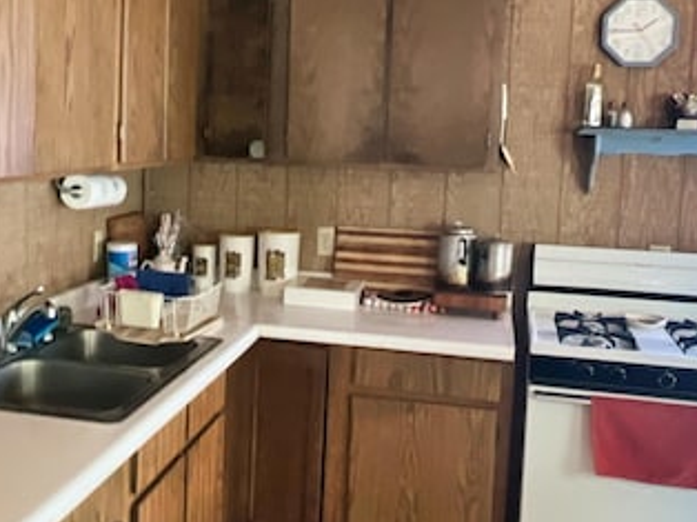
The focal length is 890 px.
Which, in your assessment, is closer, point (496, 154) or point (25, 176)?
point (25, 176)

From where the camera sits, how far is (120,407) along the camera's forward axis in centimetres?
189

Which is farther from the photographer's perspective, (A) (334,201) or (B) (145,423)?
(A) (334,201)

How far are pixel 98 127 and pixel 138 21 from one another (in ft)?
1.28

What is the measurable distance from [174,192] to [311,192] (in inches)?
21.3

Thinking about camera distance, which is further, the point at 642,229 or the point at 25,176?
the point at 642,229

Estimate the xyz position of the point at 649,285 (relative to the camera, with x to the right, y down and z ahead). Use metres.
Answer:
(1.00, 0.08, 3.16)

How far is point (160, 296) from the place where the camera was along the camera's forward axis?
2519 mm

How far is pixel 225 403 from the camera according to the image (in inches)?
102

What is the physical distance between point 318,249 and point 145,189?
72 centimetres

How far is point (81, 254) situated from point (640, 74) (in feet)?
6.51

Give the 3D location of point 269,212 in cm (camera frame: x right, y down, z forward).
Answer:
(-30, -19, 336)

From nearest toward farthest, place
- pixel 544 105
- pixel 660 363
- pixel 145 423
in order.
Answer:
pixel 145 423, pixel 660 363, pixel 544 105

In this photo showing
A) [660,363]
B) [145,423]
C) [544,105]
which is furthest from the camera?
[544,105]

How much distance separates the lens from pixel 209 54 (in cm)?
305

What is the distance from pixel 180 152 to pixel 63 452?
145cm

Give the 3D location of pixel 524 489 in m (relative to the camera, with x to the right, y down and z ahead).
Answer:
(0.50, 0.66, 2.73)

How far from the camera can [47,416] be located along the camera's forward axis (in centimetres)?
181

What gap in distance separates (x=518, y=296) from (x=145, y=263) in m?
1.33

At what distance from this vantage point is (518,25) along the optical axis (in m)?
3.15

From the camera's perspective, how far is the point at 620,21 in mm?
3093

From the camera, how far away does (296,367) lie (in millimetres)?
2809

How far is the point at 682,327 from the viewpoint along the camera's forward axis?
3009 mm
